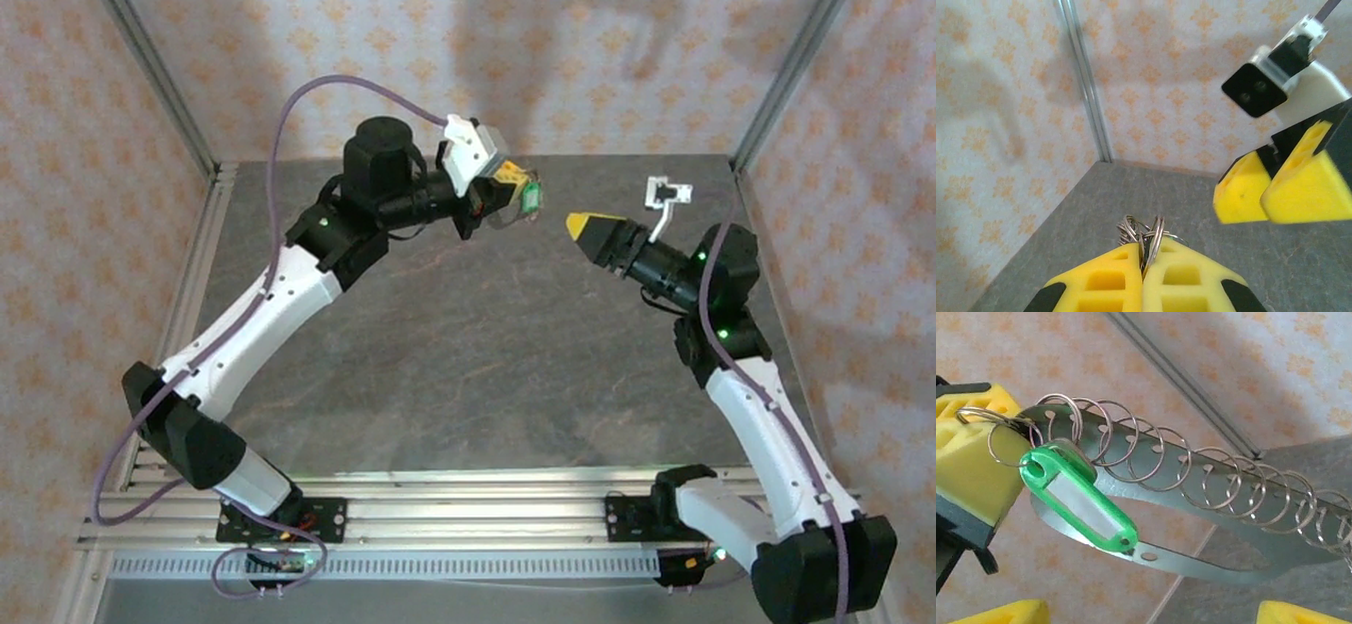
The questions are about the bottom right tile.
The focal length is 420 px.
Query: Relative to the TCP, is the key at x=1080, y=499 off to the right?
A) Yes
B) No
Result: B
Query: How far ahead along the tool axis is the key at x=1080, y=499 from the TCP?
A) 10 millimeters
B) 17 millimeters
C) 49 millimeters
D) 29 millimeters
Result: C
